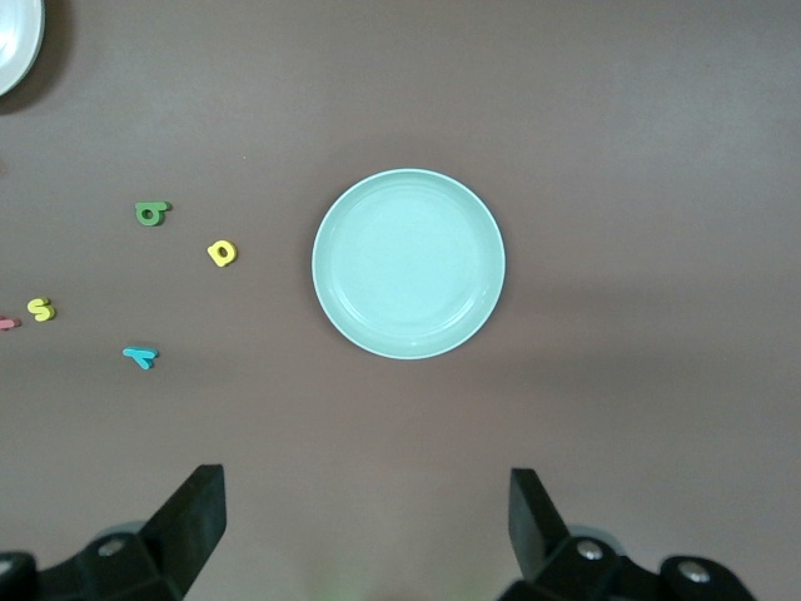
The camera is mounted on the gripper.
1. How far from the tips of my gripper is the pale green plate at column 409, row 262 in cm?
37.0 centimeters from the fingertips.
